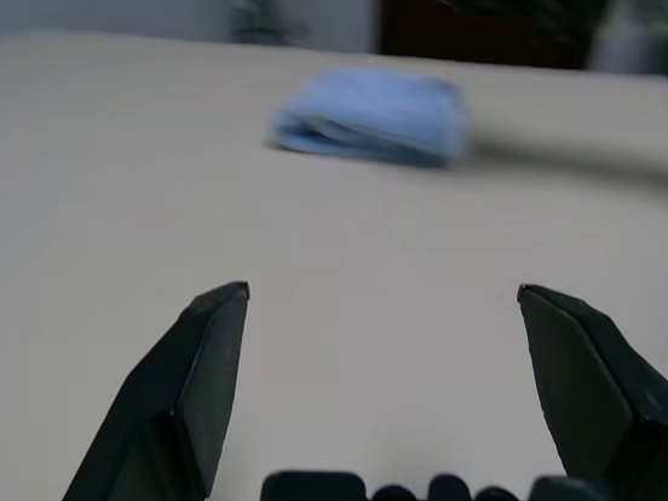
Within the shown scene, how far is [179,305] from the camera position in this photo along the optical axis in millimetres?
295

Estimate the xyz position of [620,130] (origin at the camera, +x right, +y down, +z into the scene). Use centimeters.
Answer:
(32.9, -13.9, 54.5)

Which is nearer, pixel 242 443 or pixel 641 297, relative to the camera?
pixel 242 443

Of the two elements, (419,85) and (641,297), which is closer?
(641,297)

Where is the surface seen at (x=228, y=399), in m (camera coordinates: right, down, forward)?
(-0.023, 0.033, 0.104)

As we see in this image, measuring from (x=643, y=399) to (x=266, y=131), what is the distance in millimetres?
507

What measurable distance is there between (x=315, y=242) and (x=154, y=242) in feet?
0.389

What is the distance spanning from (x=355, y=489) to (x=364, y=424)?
17.0cm

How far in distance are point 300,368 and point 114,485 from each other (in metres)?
0.192

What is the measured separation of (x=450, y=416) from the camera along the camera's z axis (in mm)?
229

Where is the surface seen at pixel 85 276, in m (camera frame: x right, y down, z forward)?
(-0.166, 0.017, 0.319)

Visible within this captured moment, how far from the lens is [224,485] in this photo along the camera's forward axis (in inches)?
7.86

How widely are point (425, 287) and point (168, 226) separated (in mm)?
201

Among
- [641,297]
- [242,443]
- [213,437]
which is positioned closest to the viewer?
[213,437]

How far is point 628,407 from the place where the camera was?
2.93 inches

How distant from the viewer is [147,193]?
16.49 inches

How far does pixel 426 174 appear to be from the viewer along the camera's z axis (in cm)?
44.6

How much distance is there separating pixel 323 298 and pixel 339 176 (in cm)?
17.5

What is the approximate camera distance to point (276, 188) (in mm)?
426

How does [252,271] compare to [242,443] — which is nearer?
[242,443]

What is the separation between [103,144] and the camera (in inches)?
20.18

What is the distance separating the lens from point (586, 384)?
87 mm

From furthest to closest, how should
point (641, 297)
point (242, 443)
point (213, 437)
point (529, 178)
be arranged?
point (529, 178) → point (641, 297) → point (242, 443) → point (213, 437)
